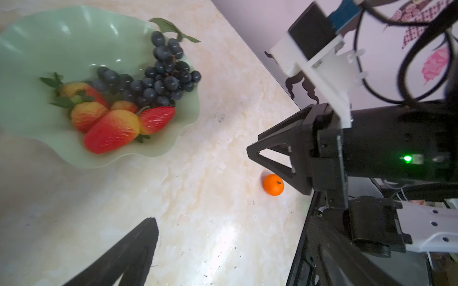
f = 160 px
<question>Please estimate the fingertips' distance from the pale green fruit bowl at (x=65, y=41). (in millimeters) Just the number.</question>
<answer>310</answer>
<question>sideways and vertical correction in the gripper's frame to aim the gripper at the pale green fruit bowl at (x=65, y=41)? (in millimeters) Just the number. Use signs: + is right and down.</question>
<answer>-224, -98</answer>
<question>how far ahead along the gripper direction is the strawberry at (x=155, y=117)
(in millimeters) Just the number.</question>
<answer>153</answer>
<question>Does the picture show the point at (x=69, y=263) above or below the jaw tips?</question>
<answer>below</answer>
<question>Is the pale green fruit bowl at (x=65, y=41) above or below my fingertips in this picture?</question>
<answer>above</answer>
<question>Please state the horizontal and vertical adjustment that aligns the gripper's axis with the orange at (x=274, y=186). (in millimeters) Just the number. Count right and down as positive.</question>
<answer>91, 145</answer>
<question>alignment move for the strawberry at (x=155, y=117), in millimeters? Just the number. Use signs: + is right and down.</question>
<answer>-105, -8</answer>
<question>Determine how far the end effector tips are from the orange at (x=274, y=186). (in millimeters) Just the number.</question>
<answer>255</answer>
